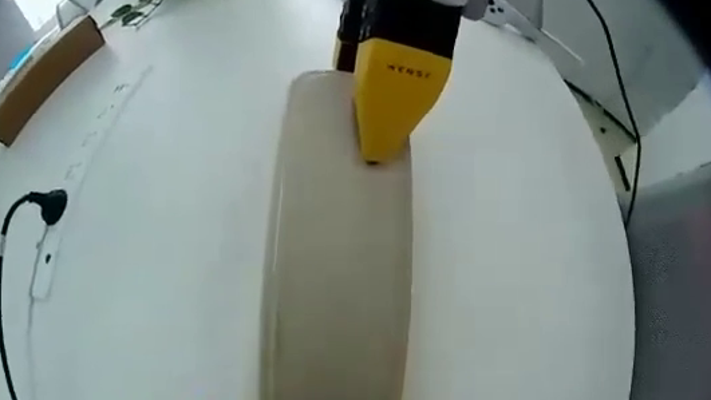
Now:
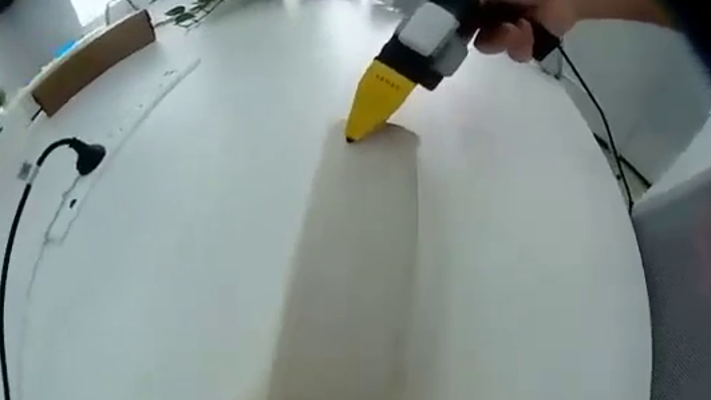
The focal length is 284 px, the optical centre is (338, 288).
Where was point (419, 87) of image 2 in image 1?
hidden
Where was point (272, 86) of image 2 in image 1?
[233, 84]
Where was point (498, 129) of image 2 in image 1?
[481, 110]
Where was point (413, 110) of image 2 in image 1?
hidden
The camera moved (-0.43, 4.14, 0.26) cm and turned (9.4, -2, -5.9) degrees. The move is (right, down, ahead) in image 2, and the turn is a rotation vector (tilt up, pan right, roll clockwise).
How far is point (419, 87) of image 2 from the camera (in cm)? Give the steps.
Same point in image 1: hidden, so can't triangulate
Depth by eye: about 22.6 cm
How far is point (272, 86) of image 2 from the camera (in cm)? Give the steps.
Same point in image 1: (233, 84)
Lens distortion: too large to triangulate
Depth by eye: about 22.0 cm
